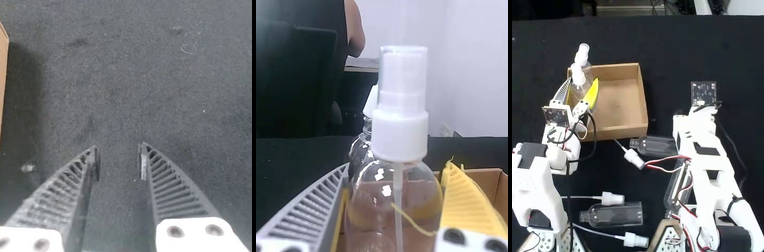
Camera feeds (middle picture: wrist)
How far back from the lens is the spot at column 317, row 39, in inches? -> 21.3 inches
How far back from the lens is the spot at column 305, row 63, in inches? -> 21.8 inches
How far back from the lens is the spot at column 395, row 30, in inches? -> 60.5 inches
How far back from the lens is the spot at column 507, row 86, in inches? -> 37.6 inches
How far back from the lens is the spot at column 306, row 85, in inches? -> 22.8 inches
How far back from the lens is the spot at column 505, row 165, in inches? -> 15.0 inches
